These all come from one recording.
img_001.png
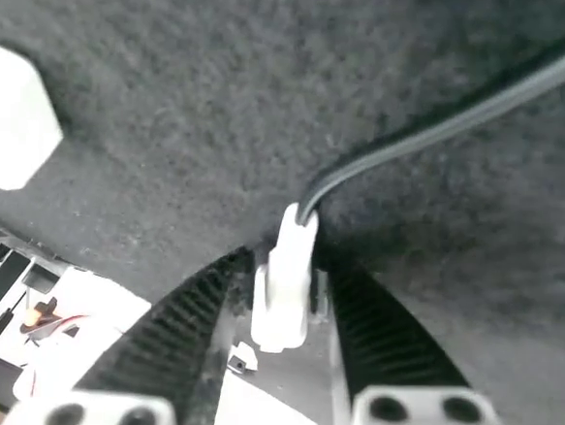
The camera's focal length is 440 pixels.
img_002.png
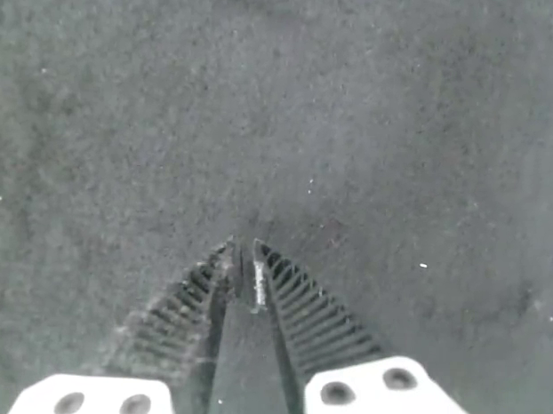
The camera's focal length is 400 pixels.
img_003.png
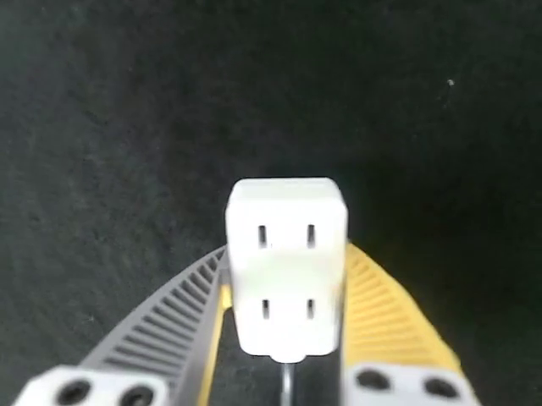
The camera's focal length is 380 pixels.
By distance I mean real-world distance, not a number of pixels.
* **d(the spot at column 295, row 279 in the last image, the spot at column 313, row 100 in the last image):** 5cm
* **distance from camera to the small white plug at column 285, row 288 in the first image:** 12cm
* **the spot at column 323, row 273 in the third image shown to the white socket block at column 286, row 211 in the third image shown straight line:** 2cm
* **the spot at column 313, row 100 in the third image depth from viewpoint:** 11cm
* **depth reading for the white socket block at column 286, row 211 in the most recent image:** 9cm
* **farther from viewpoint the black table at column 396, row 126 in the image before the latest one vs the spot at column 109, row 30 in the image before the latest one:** The black table at column 396, row 126 in the image before the latest one
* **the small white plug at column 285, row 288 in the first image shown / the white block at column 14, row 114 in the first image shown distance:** 8cm
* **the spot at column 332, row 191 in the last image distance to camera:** 10cm
